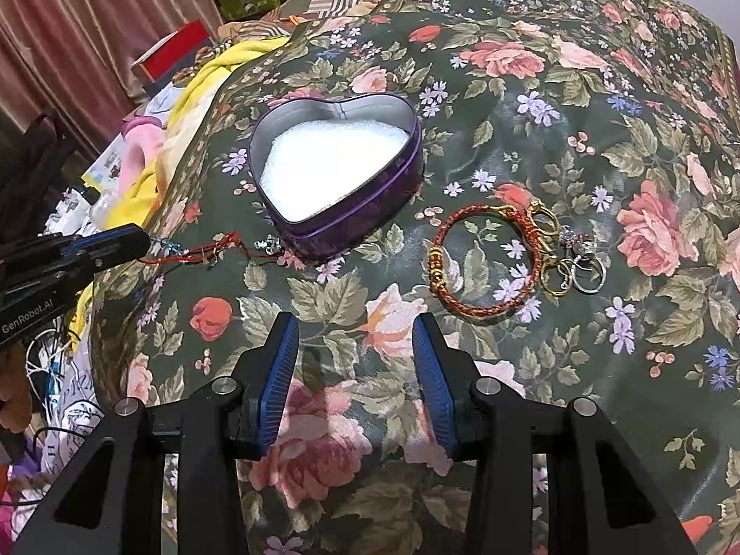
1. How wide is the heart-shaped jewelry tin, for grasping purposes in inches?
3.6 inches
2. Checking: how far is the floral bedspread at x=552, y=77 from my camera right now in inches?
7.1 inches
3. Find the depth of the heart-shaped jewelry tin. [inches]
6.4 inches
